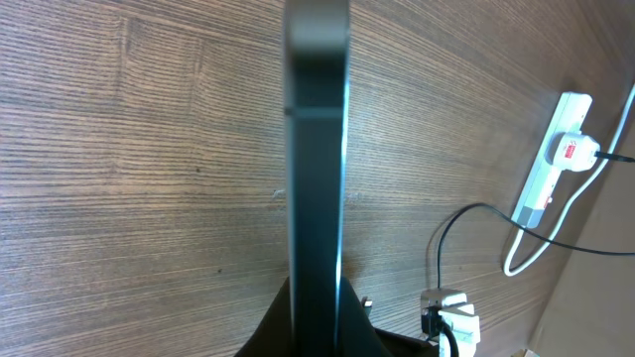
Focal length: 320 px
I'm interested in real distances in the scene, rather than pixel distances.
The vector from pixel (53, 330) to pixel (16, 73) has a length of 14cm.
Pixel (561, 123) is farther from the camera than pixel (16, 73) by 32cm.
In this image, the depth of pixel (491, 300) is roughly 57cm.
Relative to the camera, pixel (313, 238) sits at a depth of 5cm.
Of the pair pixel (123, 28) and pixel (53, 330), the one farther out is pixel (53, 330).
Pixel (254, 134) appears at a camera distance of 22cm.
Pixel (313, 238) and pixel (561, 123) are 55cm apart.
